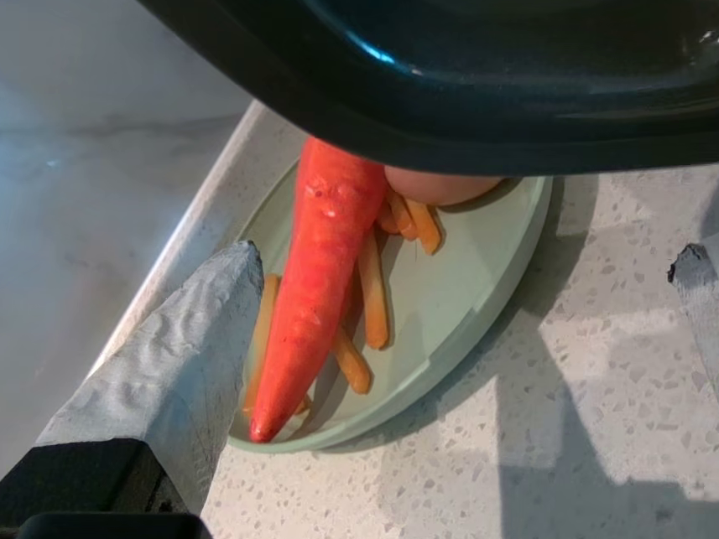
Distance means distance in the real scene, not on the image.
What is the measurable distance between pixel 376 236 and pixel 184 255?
5.92 inches

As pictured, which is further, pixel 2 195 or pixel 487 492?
pixel 2 195

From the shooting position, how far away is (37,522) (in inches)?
2.64

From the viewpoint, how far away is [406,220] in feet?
0.810

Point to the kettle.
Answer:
(522, 69)

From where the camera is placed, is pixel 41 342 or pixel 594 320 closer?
pixel 594 320

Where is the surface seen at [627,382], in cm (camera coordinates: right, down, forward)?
(7.5, 3.2, 14.4)

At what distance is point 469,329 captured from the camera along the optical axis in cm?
16.6

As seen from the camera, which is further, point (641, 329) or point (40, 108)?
point (40, 108)

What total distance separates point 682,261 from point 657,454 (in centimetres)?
5.0

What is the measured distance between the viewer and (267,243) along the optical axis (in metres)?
0.332

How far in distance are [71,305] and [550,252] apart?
26.8 cm

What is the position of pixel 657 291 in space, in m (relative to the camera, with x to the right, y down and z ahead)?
(0.089, 0.006, 0.154)

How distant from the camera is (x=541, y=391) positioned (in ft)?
0.536

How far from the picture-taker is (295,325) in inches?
8.51

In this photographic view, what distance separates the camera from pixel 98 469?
2.95 inches

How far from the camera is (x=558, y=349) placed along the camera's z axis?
0.548 feet

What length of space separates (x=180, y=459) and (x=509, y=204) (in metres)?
0.163
